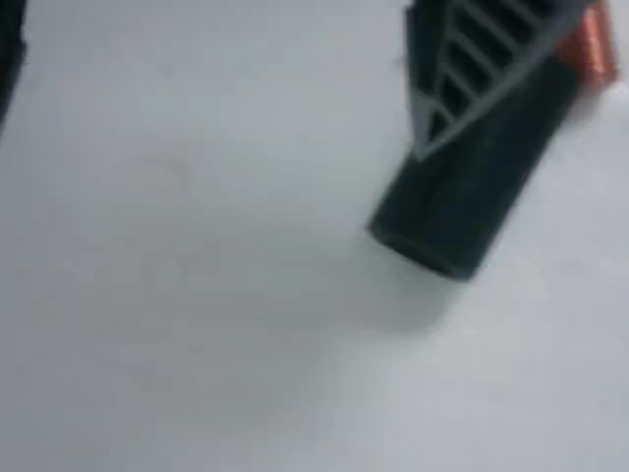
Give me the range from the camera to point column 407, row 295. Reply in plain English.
150 mm.
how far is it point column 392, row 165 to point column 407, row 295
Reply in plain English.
44 mm
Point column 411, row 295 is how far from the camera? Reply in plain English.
Estimated at 150 mm.
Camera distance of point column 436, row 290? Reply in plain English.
149 mm from the camera.
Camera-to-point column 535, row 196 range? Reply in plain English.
Its depth is about 142 mm.
